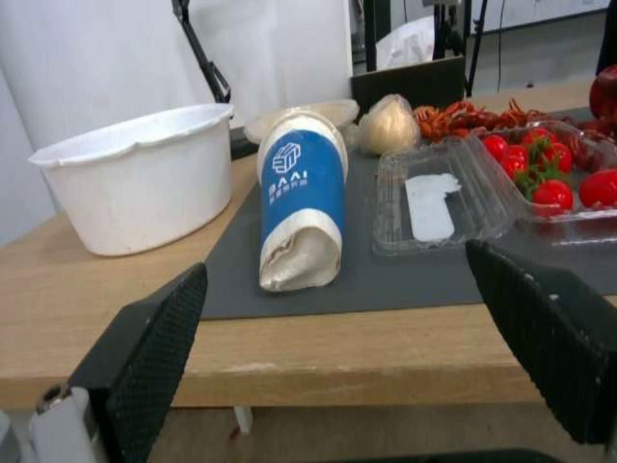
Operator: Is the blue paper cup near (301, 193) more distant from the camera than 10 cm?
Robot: yes
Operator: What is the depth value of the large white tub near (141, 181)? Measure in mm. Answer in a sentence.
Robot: The z-distance from the camera to the large white tub near (141, 181) is 318 mm.
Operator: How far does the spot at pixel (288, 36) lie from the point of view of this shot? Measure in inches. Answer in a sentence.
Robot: From the viewpoint of this photo, the spot at pixel (288, 36) is 27.2 in away.
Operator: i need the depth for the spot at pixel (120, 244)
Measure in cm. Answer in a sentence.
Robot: From the lens, the spot at pixel (120, 244) is about 34.5 cm away.
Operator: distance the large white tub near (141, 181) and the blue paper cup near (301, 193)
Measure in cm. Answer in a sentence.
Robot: Taking depth into account, the large white tub near (141, 181) and the blue paper cup near (301, 193) are 18.2 cm apart.
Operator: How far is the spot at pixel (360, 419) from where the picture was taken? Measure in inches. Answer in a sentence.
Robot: The spot at pixel (360, 419) sits 42.1 in from the camera.
